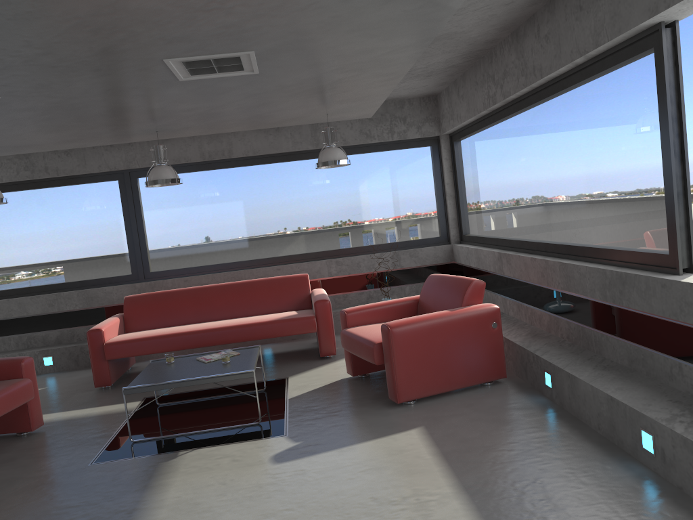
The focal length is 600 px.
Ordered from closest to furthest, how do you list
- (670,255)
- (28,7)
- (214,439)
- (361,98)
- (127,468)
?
(28,7) < (670,255) < (127,468) < (214,439) < (361,98)

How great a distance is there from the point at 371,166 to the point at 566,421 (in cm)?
494

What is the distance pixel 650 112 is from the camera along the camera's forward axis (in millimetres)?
3821

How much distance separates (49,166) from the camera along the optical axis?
7.71 meters

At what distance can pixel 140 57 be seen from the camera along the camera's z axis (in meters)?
3.61

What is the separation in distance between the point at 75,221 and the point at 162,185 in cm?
216

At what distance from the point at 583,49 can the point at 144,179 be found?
577cm

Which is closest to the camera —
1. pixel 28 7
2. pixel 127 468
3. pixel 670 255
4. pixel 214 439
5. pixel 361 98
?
pixel 28 7

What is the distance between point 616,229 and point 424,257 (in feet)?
13.0

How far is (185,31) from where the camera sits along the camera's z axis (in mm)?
3238

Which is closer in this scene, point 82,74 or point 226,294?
point 82,74

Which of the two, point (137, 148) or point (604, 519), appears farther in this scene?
point (137, 148)

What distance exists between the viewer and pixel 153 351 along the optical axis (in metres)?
6.31

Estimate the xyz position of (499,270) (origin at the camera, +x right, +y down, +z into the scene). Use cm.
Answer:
(165, 11, 647)

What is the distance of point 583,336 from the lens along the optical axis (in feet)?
15.4

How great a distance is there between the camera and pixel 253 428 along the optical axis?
183 inches

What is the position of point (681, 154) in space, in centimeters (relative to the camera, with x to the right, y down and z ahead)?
(200, -63, 358)

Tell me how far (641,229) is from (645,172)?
0.39 m

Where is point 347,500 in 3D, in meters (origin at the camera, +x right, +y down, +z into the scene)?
(0.01, 1.33, 3.31)

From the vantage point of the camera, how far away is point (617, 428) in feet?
11.7

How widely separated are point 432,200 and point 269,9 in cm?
555

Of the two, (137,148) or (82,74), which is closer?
(82,74)

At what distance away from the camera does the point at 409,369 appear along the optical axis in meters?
4.71
